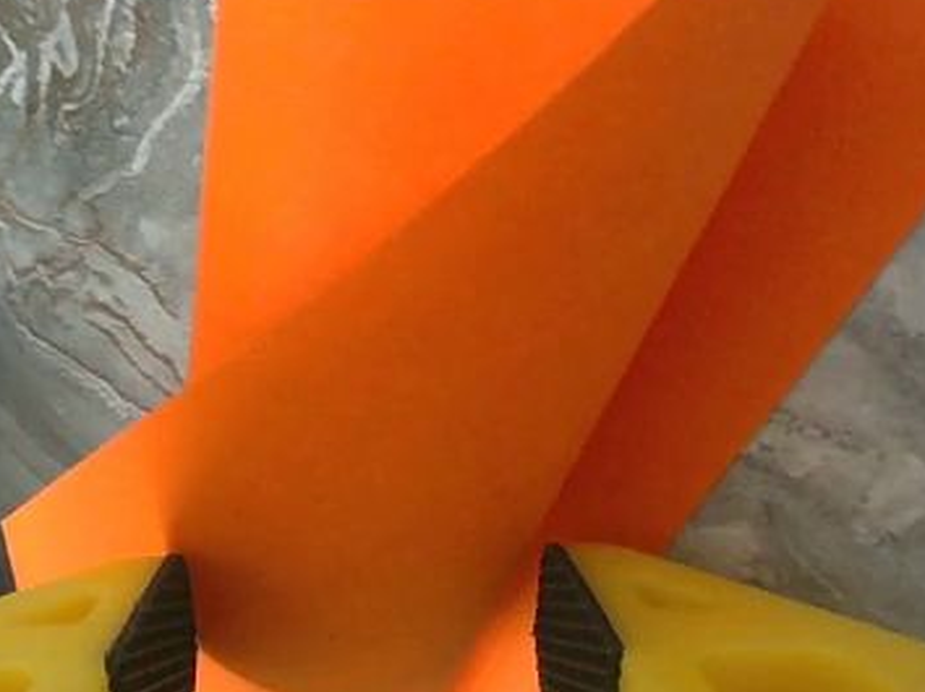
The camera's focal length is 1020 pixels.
> In the end effector's frame, where vertically is the paper at <560, 265> compared with the gripper's line of pointing?
[A] up by 3.5 cm [B] down by 3.5 cm
[A]
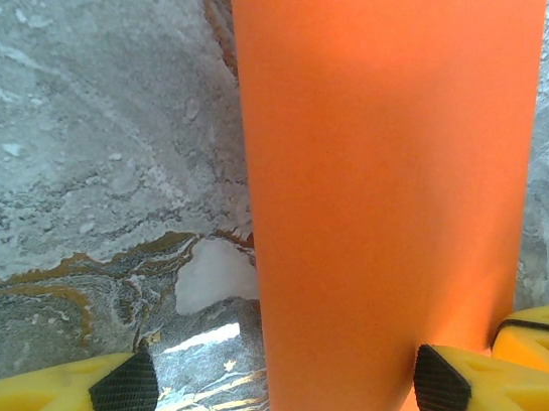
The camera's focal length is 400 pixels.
> In the end effector's frame, where vertically is the paper at <381, 177> compared with the gripper's line of pointing?
[A] up by 4.1 cm [B] down by 4.1 cm
[A]
